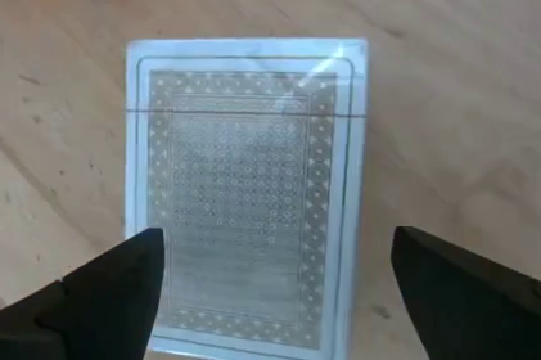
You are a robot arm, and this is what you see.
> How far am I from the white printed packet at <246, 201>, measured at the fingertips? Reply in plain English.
Distance from the fingertips to the white printed packet at <246, 201>: 14 millimetres.
